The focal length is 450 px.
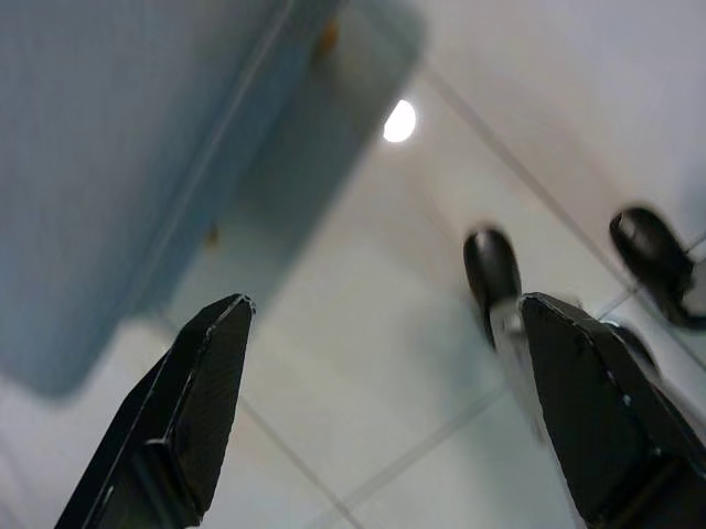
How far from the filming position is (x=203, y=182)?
388mm

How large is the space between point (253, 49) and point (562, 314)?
0.325 meters

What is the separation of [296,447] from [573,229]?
0.542m

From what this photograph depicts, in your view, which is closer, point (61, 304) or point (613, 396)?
point (613, 396)

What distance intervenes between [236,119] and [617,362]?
1.177ft

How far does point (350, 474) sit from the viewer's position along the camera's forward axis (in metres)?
0.725

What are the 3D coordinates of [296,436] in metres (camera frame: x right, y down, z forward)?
(-0.099, 0.282, 0.729)

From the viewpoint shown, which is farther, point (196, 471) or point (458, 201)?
point (458, 201)

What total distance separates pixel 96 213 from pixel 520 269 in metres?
0.533

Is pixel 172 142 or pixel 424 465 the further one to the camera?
pixel 424 465

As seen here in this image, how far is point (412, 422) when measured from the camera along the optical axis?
70.7 cm

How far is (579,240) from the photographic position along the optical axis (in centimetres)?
62.6

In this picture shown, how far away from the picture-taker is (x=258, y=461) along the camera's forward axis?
739 millimetres

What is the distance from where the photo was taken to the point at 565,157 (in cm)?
61.9

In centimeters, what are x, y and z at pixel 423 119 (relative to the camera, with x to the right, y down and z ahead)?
(9.7, -21.2, 65.9)

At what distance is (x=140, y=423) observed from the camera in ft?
0.226

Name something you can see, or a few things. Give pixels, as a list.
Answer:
- tile floor [364, 320]

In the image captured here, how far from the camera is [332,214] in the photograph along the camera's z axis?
69.5cm
